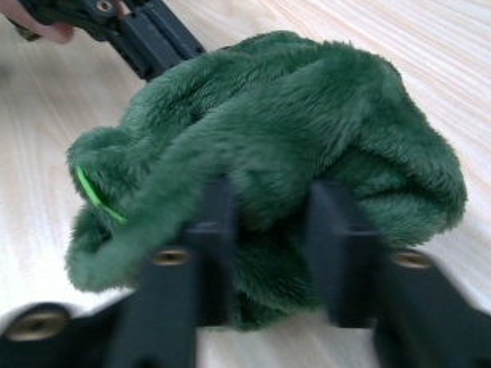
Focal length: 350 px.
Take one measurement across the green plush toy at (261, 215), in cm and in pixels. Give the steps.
True size ≈ 8.1 cm
Edge pixels: (174, 67), (315, 306)
Size in the image = √((315 - 174)² + (306 - 67)²) = 277 px
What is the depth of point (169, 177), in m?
0.087
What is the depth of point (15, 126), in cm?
24.4
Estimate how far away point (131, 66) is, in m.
0.161
